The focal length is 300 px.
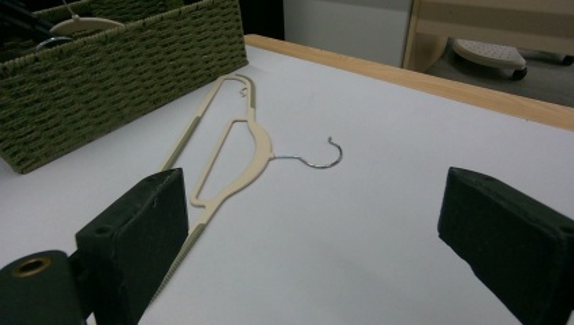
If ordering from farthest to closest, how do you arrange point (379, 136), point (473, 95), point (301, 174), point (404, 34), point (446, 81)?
1. point (404, 34)
2. point (446, 81)
3. point (473, 95)
4. point (379, 136)
5. point (301, 174)

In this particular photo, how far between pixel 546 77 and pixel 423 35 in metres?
0.71

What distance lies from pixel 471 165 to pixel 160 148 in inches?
14.04

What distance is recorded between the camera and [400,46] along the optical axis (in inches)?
56.22

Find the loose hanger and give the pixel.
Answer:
(233, 163)

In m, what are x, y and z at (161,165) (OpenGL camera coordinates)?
(-0.145, -0.004, -0.342)

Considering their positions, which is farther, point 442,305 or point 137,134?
point 137,134

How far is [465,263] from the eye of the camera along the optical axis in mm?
223

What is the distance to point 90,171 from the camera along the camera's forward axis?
350mm

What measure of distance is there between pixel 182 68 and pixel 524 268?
1.537ft

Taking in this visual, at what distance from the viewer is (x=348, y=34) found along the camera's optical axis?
1.54m

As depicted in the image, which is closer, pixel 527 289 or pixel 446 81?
pixel 527 289

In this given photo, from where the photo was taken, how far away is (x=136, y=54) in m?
0.39

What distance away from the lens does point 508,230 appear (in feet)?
0.23

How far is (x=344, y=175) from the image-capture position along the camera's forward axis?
12.07 inches

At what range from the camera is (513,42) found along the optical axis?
1.15 meters

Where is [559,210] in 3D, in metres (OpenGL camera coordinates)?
(0.232, -0.041, -0.249)

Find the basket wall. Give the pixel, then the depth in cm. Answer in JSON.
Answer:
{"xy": [121, 75], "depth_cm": 39.0}

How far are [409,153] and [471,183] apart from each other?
0.25 meters
